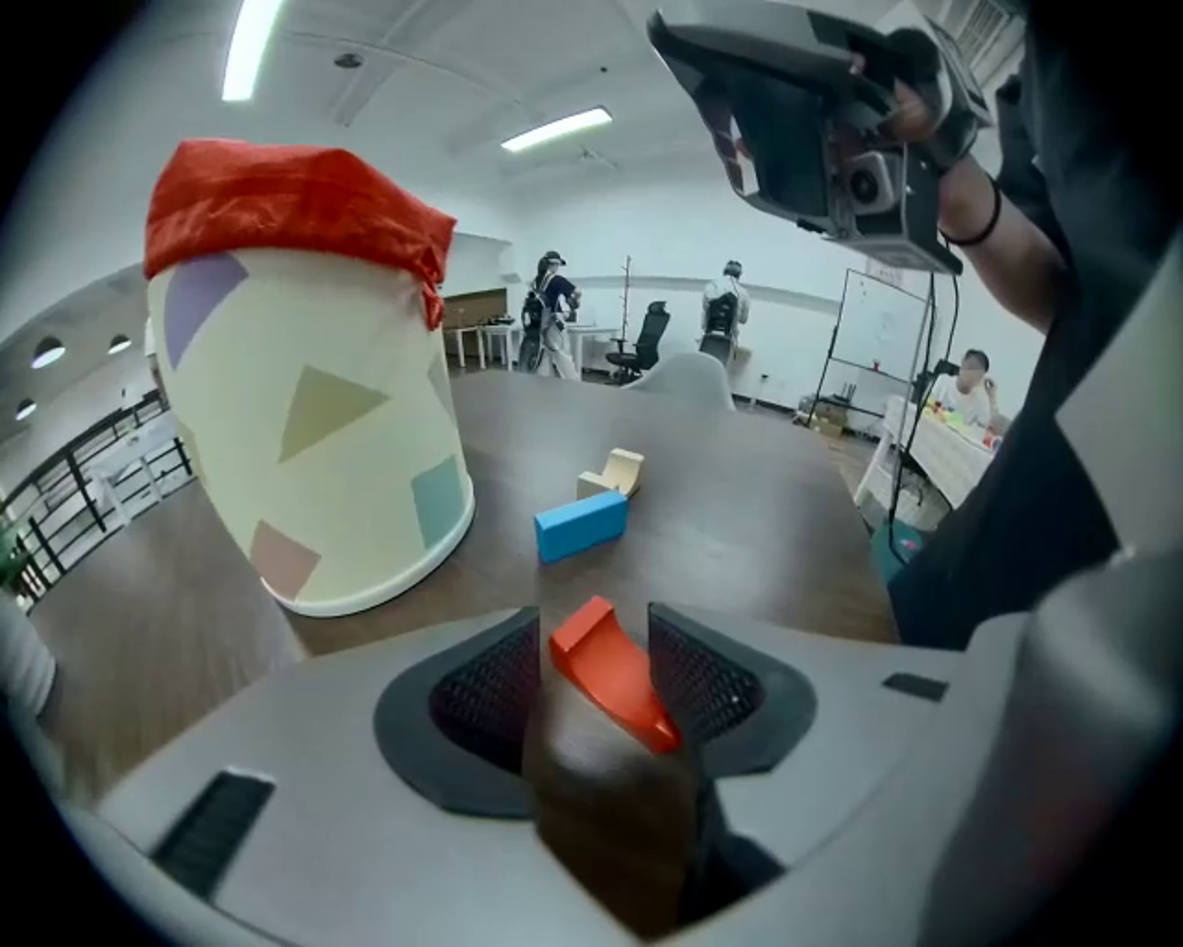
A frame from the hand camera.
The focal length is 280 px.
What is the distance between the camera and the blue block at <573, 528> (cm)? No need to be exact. About 17 cm.
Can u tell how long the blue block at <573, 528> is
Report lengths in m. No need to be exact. About 0.06 m.
